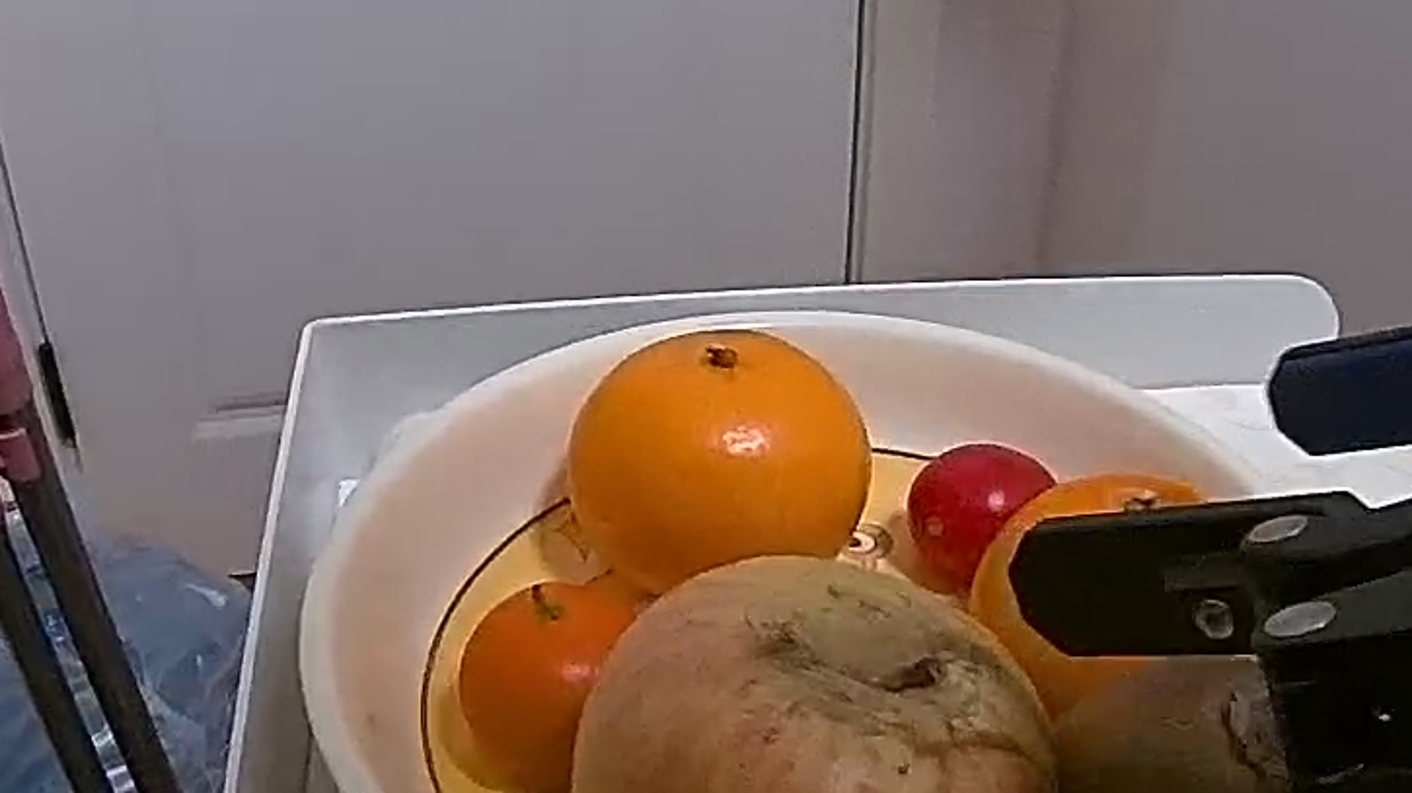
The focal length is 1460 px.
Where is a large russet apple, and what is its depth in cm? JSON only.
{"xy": [809, 753], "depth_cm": 18.6}
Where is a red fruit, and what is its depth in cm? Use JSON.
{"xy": [970, 488], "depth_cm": 29.0}
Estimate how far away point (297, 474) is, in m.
0.307
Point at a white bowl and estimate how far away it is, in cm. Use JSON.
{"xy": [462, 470], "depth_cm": 31.1}
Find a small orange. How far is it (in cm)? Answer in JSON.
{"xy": [711, 453], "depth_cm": 28.2}
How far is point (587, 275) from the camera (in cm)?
132.1
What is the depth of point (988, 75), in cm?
122.7
